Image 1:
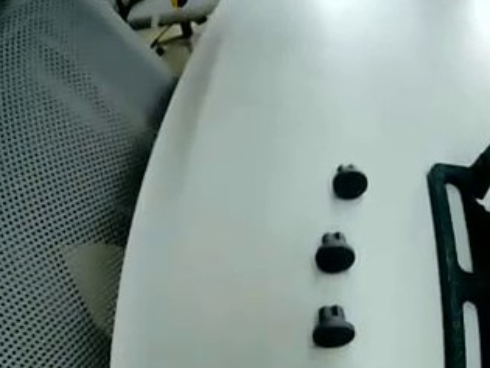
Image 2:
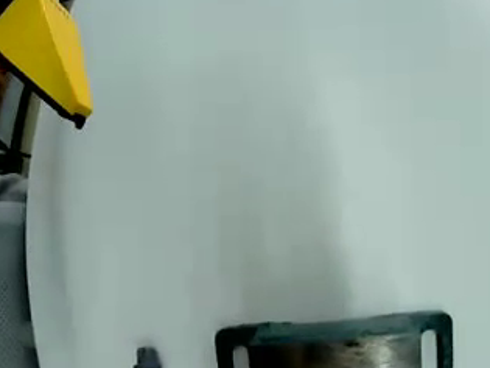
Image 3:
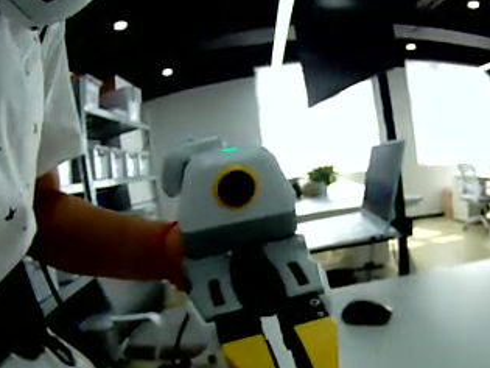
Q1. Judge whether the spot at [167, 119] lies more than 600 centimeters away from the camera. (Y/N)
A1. N.

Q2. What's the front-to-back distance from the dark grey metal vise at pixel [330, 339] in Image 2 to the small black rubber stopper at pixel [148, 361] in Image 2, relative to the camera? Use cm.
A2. Approximately 5.2 centimeters.

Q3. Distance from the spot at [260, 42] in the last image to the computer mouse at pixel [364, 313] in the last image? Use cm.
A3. Approximately 389.2 centimeters.

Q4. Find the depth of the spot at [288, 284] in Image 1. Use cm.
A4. Approximately 15.1 centimeters.

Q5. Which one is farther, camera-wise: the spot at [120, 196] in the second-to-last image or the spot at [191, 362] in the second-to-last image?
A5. The spot at [120, 196] in the second-to-last image.

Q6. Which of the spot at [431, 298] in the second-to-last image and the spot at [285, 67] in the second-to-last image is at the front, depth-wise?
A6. The spot at [431, 298] in the second-to-last image.

